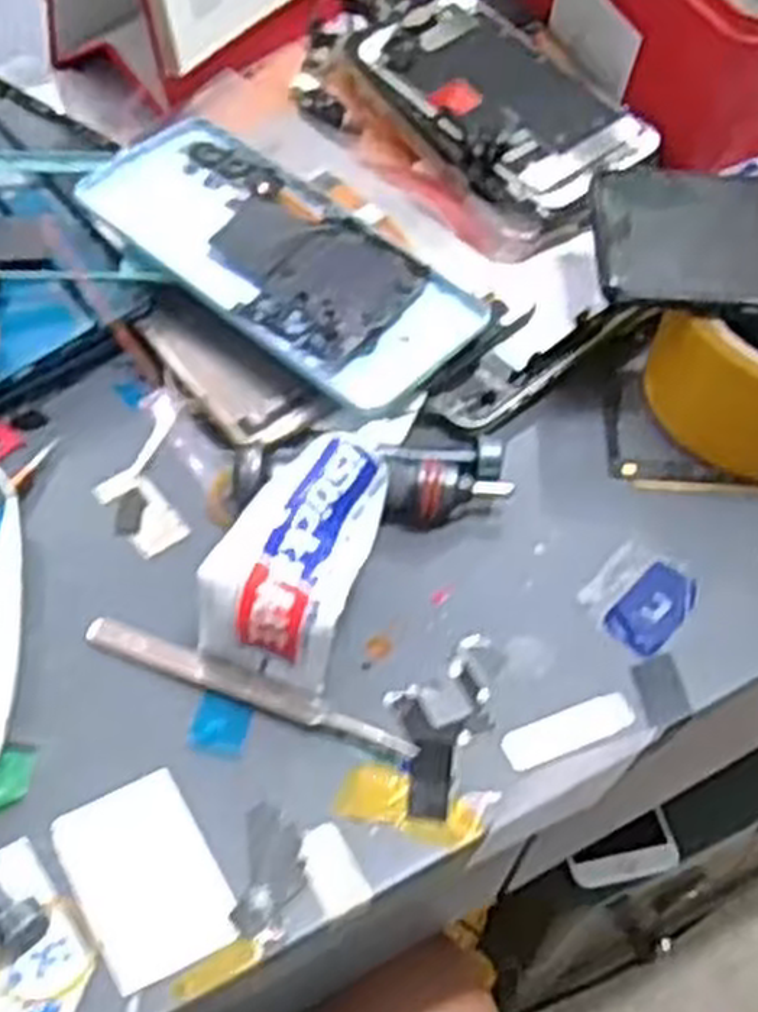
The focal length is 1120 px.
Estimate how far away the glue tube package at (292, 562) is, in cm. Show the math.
Edges: (337, 432), (249, 671)
Actual span parallel to the image plane ≈ 8.6 cm
Span in pixels = √((337 - 249)² + (671 - 432)²) = 255 px
Distance from the camera = focal length × actual span / span in pixels = 1120 × 8.6 / 255 = 37.8 cm
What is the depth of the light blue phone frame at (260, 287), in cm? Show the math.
Edges: (112, 157), (440, 376)
Actual span parallel to the image plane ≈ 15.7 cm
Span in pixels = √((440 - 112)² + (376 - 157)²) = 394 px
Distance from the camera = focal length × actual span / span in pixels = 1120 × 15.7 / 394 = 44.6 cm
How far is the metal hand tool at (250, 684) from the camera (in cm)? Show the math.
Edges: (87, 628), (413, 751)
Actual span parallel to the image plane ≈ 11.8 cm
Span in pixels = √((413 - 87)² + (751 - 628)²) = 348 px
Distance from the camera = focal length × actual span / span in pixels = 1120 × 11.8 / 348 = 38.0 cm
